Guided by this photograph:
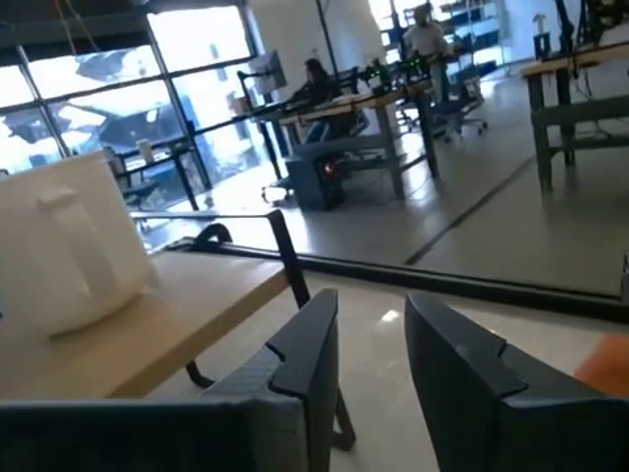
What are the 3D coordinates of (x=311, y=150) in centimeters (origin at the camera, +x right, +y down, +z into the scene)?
(-1.9, -67.6, 335.5)

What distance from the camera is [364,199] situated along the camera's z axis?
3436 millimetres

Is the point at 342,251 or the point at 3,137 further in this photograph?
the point at 3,137

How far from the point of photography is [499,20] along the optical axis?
12.059 ft

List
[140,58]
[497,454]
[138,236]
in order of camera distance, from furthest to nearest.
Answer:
[140,58] > [138,236] > [497,454]

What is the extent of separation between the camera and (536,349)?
32.7 cm

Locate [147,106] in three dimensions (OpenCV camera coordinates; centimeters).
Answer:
(-163.4, -127.0, 427.0)

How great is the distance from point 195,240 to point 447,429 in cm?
77.4

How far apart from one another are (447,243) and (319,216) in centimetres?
134.5

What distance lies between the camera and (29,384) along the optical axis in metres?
0.199

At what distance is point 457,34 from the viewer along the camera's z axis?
12.052ft

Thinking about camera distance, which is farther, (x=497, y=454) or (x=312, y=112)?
(x=312, y=112)

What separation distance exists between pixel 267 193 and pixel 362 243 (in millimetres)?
1740

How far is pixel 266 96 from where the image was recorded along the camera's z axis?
11.882ft

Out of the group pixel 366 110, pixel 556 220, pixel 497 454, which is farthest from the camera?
pixel 366 110

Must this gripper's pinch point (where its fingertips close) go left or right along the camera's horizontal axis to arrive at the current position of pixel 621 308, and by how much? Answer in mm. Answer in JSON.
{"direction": "right", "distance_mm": 229}

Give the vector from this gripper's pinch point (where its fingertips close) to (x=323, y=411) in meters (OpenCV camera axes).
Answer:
(-0.017, 0.008, -0.045)

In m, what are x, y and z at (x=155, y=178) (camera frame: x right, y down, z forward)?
(-1.546, -0.558, 4.247)

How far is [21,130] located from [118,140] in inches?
29.66

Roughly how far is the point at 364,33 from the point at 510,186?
71.33 inches

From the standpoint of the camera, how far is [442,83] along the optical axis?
3.638 m

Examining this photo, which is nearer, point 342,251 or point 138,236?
point 138,236

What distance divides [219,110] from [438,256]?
322.3 cm

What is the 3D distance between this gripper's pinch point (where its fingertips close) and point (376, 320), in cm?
33.8

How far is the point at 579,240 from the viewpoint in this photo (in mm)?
1945

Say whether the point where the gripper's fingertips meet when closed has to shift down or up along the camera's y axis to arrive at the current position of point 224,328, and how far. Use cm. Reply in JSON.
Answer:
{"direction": "down", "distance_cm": 2.8}

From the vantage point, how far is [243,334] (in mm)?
491
